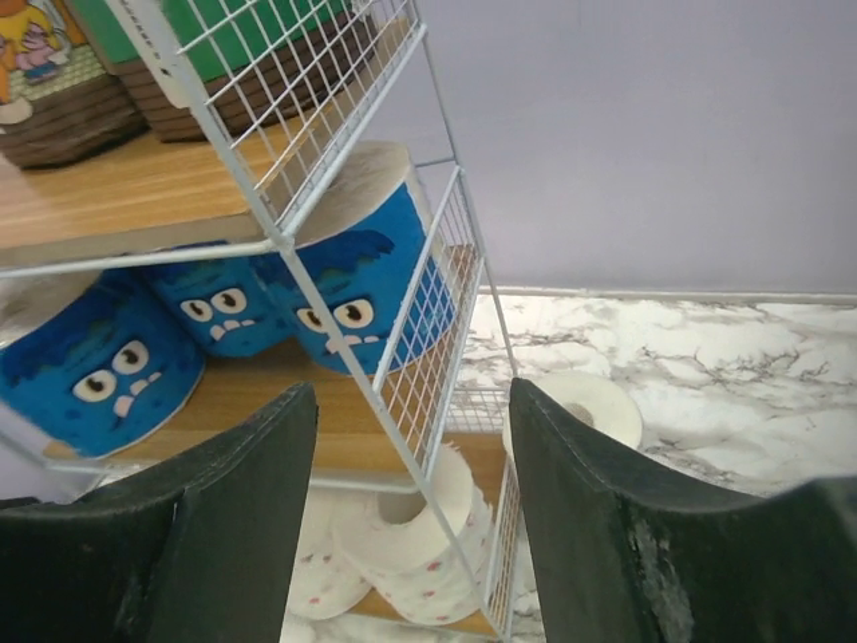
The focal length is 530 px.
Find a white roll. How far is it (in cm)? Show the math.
Pixel: (596, 401)
Endpoints: (550, 375), (641, 426)
Span in the image = sqrt((641 - 550)^2 + (426 - 375)^2) = 104 px
True span ≈ 8.6 cm
Depth = focal length * true span / span in the image = 530 * 8.6 / 104 = 43.8 cm
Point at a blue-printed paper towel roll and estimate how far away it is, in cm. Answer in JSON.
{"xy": [362, 240], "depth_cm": 25.8}
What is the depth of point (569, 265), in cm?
67.4
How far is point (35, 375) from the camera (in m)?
0.287
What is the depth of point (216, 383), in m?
0.359
